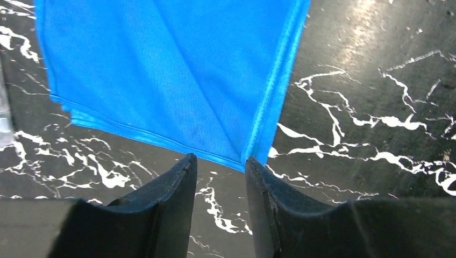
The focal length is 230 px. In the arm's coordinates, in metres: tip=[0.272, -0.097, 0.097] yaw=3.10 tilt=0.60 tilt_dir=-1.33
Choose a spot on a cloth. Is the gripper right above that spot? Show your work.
Cloth: pixel (170, 68)
Going straight down, the gripper lands at: (236, 126)
Error right in the image ≈ -0.066 m
Error up in the image ≈ 0.052 m
Image right, in the arm's axes = (cos(yaw), sin(yaw)) = (cos(3.10), sin(3.10)) = (-0.999, 0.042)
Image up, in the arm's axes = (-sin(yaw), cos(yaw)) = (-0.042, -0.999)
Move = error right × image right + error up × image up = -0.066 × (-0.999, 0.042) + 0.052 × (-0.042, -0.999) = (0.064, -0.055) m
Goal = tip + move = (0.272, -0.097) + (0.064, -0.055) = (0.336, -0.152) m
Distance to move = √(0.064² + (-0.055)²) = 0.084 m
Lined up (within 0.02 m)? 0.084 ≥ 0.02, so no
